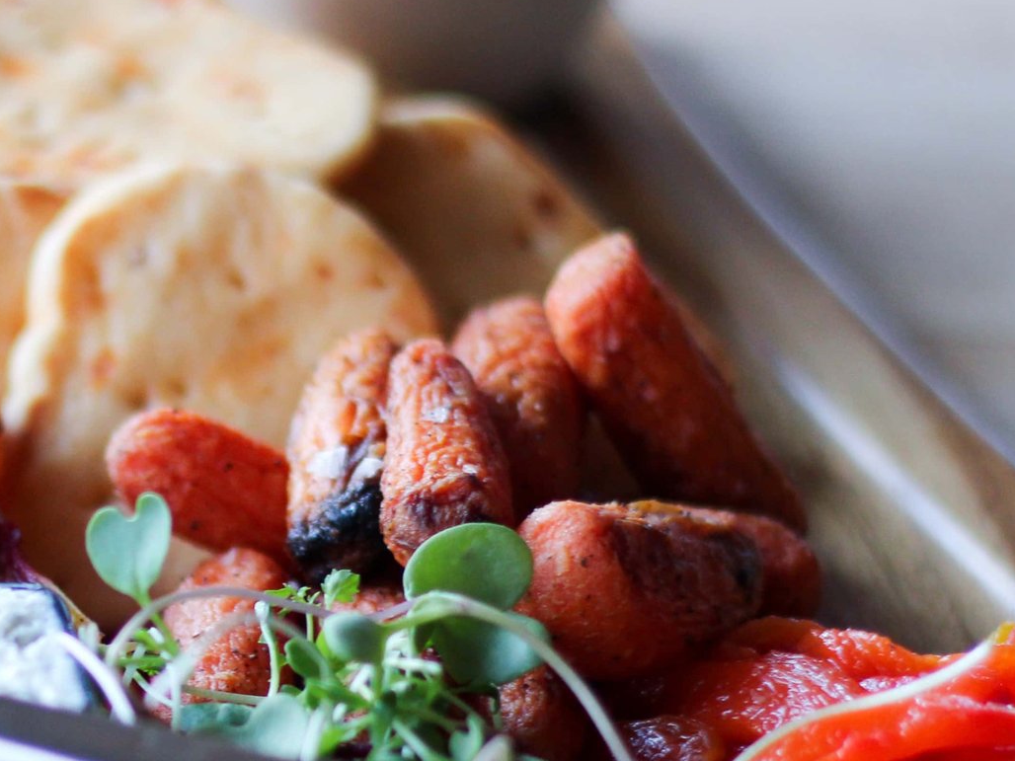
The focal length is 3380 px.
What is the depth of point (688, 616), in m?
0.436
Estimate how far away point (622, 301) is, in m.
0.477
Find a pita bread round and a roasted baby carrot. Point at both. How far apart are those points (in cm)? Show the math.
Pita bread round: at (117, 78), depth: about 57.7 cm
Roasted baby carrot: at (661, 387), depth: about 47.7 cm
Difference across the image: about 9.8 cm
Depth difference = 57.7 - 47.7 = 10.0 cm
Straight-line distance = sqrt(difference across the image^2 + depth difference^2) = sqrt(9.8^2 + 10.0^2) = 14.0 cm
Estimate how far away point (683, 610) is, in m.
0.435
